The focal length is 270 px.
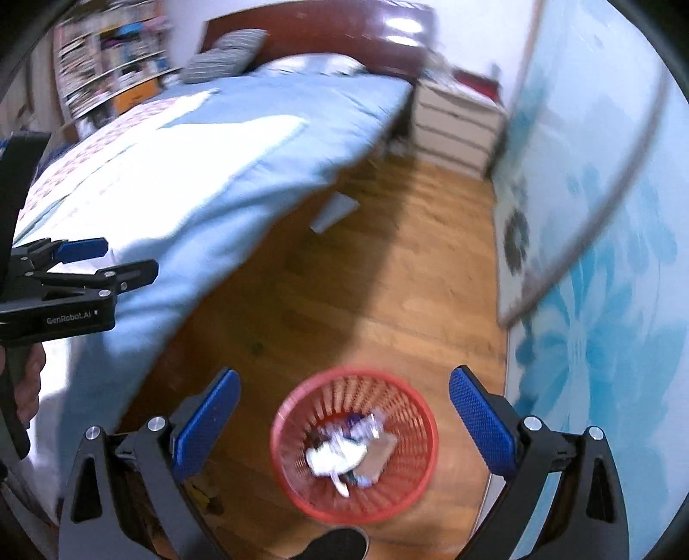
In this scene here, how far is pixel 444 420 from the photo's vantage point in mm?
617

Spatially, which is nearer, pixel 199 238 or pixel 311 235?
pixel 199 238

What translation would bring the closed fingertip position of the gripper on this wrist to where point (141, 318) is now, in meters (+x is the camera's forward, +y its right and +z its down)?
(0.071, -0.198, -0.013)

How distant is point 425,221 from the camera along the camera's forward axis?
3.516 ft

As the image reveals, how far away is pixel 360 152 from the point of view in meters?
0.546

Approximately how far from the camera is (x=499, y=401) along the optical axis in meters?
0.079

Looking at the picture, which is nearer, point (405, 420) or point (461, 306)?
point (405, 420)

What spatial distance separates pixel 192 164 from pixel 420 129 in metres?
1.346

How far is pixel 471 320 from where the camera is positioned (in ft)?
2.639

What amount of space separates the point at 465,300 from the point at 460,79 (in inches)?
51.04

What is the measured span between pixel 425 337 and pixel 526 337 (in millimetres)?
320

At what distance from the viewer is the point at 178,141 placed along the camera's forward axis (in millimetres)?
474

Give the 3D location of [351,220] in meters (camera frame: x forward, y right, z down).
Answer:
(1.030, 0.022, -0.294)

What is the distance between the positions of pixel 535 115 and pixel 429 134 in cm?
65.1

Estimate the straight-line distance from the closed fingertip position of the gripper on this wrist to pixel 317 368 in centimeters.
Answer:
58.2

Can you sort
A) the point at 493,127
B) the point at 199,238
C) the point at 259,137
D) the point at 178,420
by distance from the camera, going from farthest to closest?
the point at 493,127
the point at 259,137
the point at 199,238
the point at 178,420

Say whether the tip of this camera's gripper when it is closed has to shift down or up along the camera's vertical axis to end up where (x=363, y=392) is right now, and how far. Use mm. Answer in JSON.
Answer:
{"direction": "down", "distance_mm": 157}

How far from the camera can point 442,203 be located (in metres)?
1.168

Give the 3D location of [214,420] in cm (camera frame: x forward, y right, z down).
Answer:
(8.3, -4.9, 4.7)

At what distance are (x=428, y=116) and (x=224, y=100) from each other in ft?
3.472

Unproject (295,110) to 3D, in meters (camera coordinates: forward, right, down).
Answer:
(0.563, -0.130, -0.477)

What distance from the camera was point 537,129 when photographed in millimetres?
737

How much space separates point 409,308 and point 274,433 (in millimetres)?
574

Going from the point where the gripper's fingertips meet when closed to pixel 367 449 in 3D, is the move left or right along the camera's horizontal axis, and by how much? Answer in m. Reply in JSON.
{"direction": "right", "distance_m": 0.047}

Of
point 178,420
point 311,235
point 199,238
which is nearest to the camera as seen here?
point 178,420

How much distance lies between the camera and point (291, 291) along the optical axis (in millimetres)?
818
